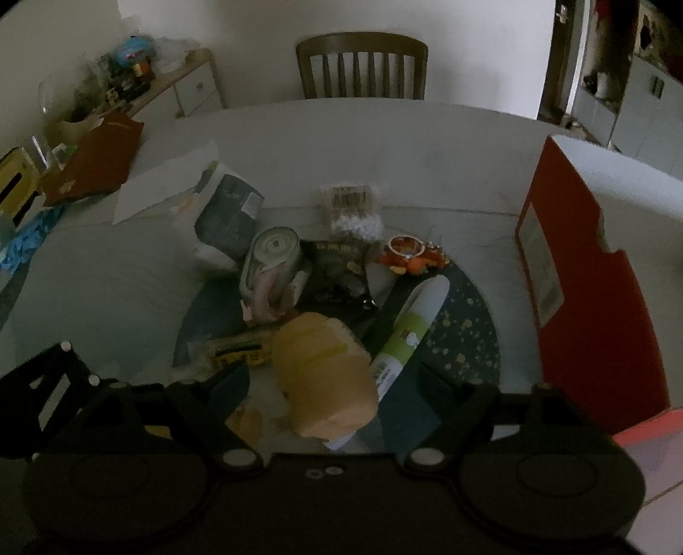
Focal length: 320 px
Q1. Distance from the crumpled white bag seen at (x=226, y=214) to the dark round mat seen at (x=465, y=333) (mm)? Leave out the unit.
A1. 210

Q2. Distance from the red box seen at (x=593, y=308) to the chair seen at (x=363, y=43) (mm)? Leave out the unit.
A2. 1093

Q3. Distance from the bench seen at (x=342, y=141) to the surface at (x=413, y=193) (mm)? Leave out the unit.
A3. 138

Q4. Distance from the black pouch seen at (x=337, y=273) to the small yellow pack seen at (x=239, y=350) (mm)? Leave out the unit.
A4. 84

